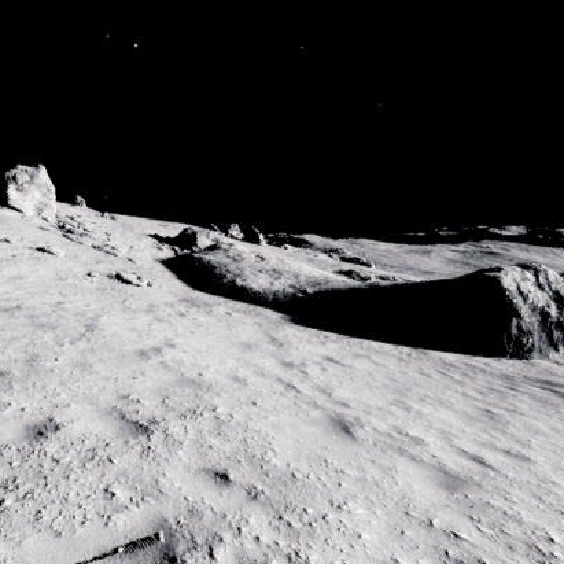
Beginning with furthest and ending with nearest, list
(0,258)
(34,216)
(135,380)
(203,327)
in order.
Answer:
(34,216)
(0,258)
(203,327)
(135,380)

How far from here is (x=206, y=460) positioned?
14.9 ft

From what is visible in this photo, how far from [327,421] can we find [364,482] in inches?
74.9

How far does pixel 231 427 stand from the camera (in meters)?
5.59

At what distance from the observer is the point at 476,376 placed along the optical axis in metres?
16.3

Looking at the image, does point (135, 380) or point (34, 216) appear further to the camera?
point (34, 216)

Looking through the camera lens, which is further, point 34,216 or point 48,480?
point 34,216

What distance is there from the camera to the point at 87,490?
11.5ft

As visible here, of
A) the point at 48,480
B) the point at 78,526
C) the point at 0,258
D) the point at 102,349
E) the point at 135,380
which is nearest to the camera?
the point at 78,526

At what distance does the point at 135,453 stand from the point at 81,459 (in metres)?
0.55

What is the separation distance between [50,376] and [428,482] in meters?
5.36

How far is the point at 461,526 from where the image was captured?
168 inches

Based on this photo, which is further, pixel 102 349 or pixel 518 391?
pixel 518 391

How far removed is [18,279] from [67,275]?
3080 mm

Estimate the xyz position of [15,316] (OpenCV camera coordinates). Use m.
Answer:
(-5.98, 0.80, 9.33)

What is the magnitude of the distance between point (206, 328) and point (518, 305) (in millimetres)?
18468

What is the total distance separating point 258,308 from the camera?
2328 centimetres

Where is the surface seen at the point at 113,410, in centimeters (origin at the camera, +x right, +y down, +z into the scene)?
(-219, 168, 533)

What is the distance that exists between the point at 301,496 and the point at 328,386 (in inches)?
201

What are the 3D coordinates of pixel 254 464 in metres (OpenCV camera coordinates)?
(-0.31, 2.06, 4.66)

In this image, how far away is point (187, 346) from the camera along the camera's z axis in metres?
10.1

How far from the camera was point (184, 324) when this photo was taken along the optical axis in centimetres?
1307

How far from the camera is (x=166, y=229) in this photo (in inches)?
1926
